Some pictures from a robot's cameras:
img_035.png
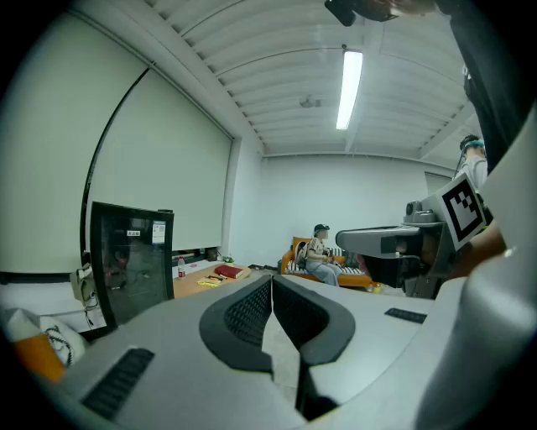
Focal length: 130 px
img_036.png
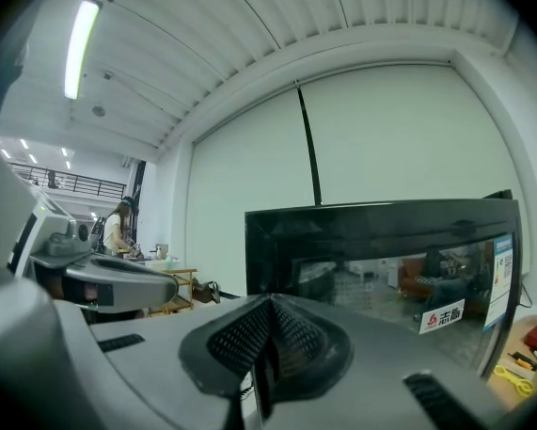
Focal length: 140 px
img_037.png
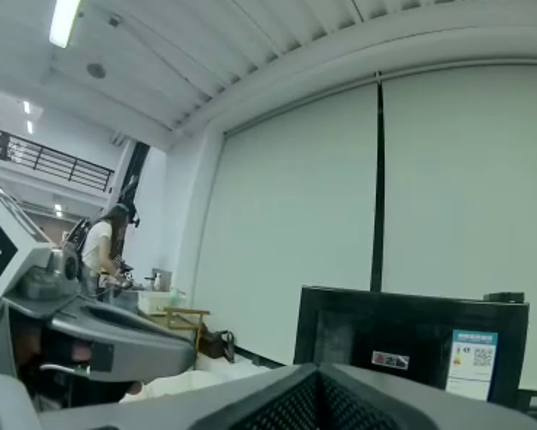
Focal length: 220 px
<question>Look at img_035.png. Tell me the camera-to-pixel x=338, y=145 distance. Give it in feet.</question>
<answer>8.0 feet</answer>
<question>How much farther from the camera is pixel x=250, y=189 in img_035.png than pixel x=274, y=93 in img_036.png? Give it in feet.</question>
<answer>4.1 feet</answer>
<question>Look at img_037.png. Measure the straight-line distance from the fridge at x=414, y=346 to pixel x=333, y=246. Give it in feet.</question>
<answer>3.4 feet</answer>
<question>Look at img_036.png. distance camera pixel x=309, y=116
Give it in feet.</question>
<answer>3.5 feet</answer>
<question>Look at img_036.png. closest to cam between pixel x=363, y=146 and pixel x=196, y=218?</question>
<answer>pixel x=363, y=146</answer>
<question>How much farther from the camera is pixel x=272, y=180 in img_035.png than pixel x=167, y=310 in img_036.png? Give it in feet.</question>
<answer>6.5 feet</answer>
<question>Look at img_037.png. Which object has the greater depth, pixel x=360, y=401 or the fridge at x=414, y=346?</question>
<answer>the fridge at x=414, y=346</answer>
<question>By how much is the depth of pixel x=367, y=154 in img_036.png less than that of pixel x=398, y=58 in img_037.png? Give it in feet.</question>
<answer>1.4 feet</answer>
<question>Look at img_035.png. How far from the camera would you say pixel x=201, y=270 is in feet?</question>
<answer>4.0 feet</answer>
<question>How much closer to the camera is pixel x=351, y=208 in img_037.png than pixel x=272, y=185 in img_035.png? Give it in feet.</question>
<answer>5.5 feet</answer>
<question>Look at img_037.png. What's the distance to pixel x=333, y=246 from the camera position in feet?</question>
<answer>4.1 feet</answer>
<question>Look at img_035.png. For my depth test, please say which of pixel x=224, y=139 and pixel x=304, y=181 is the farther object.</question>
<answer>pixel x=304, y=181</answer>
